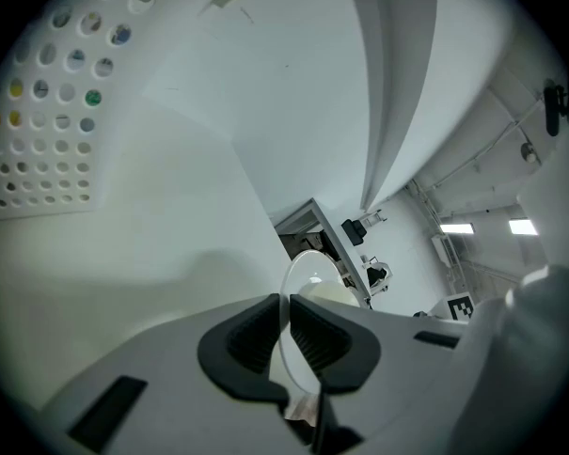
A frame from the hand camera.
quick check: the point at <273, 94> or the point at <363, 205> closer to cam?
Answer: the point at <273, 94>
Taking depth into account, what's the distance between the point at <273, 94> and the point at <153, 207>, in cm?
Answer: about 43 centimetres
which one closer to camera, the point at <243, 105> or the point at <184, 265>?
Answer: the point at <184, 265>
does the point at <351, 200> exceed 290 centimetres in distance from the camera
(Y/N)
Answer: N
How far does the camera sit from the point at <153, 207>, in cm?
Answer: about 13 centimetres
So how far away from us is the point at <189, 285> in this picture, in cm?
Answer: about 13 centimetres
